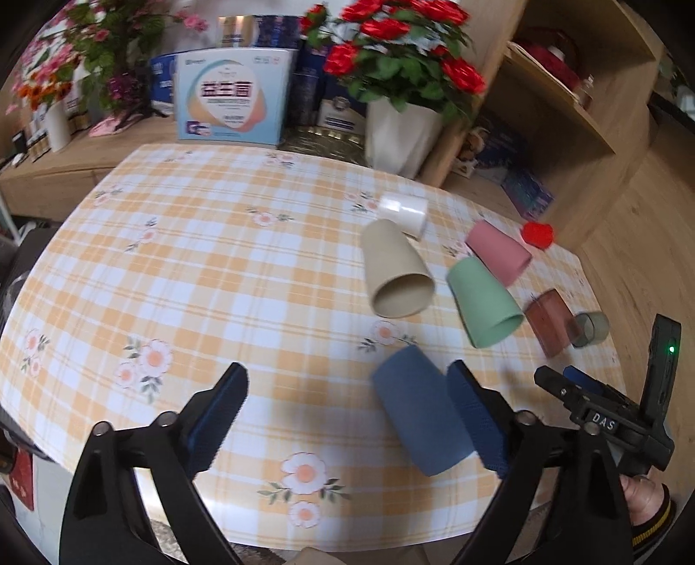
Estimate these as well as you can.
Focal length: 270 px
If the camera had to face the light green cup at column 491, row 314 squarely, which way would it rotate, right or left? right
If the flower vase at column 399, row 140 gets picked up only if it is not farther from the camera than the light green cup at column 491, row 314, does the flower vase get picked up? no
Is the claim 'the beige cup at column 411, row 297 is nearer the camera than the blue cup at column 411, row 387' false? yes
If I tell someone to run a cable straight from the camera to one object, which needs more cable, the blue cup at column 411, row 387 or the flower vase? the flower vase
